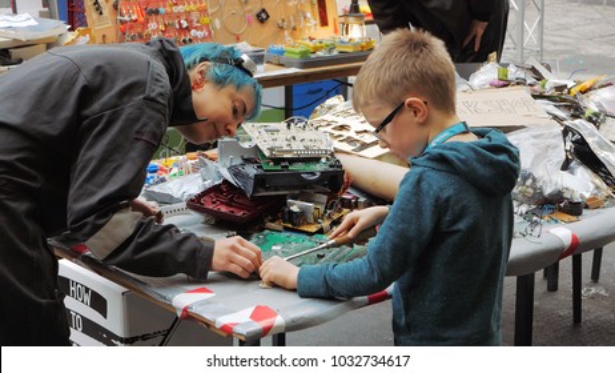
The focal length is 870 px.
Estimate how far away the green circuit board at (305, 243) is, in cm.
208.8
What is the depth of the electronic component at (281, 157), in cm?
231.4
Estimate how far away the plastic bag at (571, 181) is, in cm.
250.2
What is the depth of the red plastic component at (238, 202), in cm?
227.5
